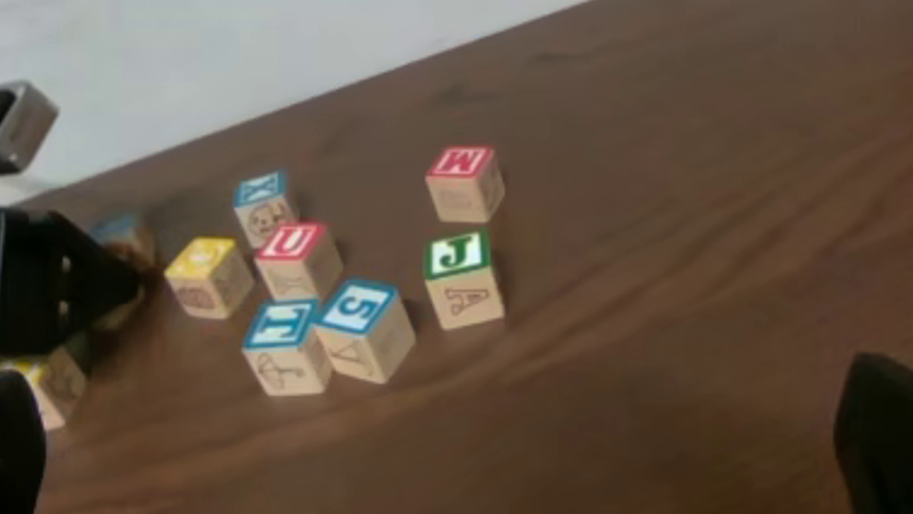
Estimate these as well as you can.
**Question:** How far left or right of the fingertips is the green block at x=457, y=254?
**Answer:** right by 13 mm

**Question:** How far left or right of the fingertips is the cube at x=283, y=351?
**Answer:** left by 62 mm

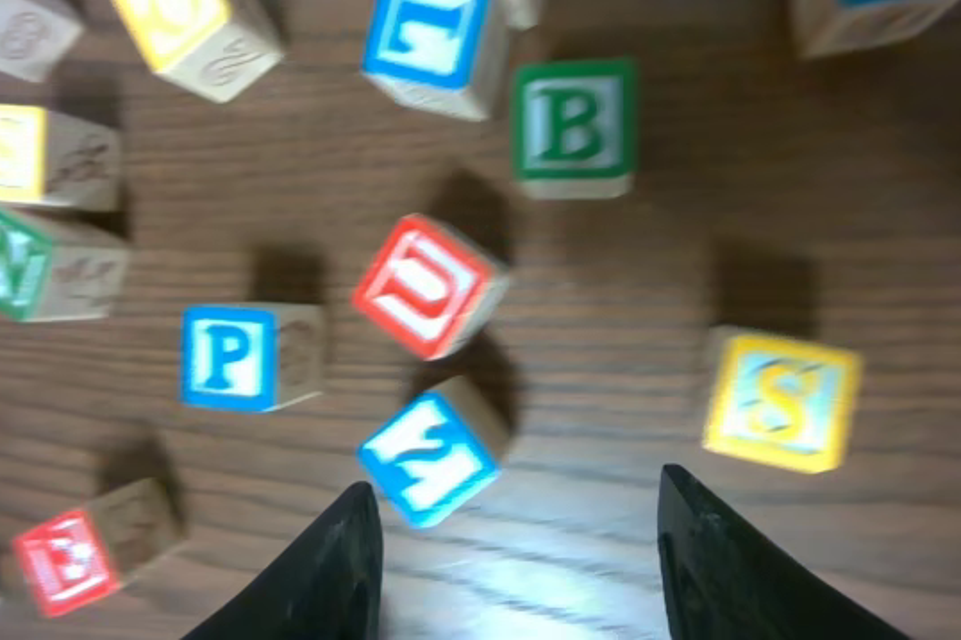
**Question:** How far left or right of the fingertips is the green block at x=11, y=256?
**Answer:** left by 157 mm

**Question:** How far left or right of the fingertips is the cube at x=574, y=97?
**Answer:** right by 17 mm

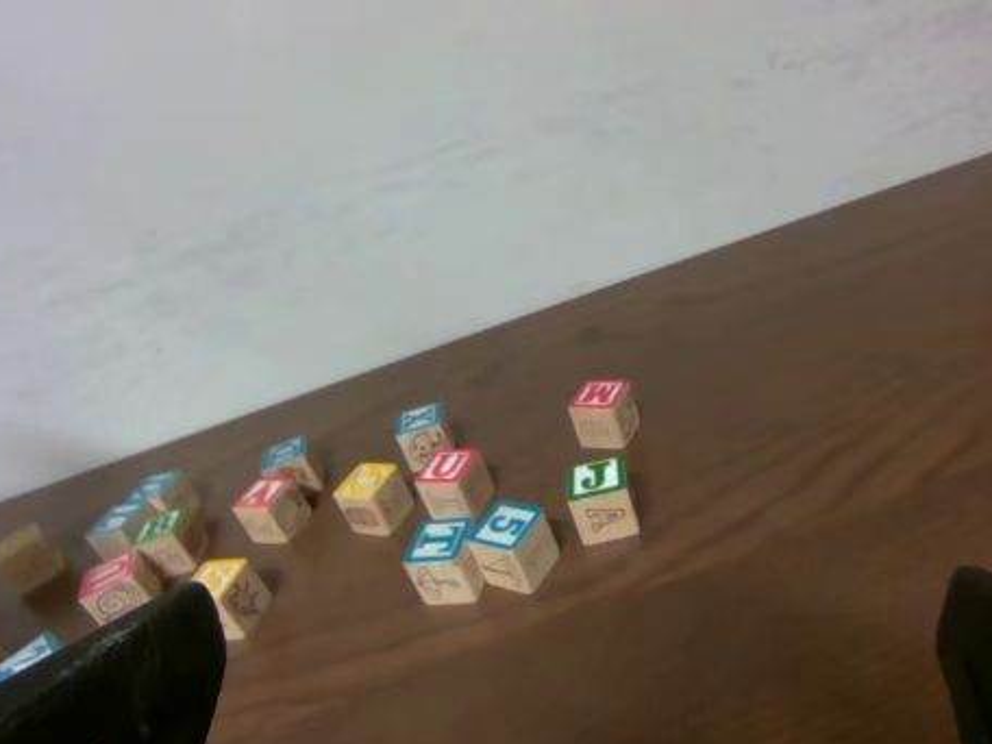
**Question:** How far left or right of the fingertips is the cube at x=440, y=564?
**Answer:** left by 62 mm

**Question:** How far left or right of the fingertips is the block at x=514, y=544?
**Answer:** left by 26 mm

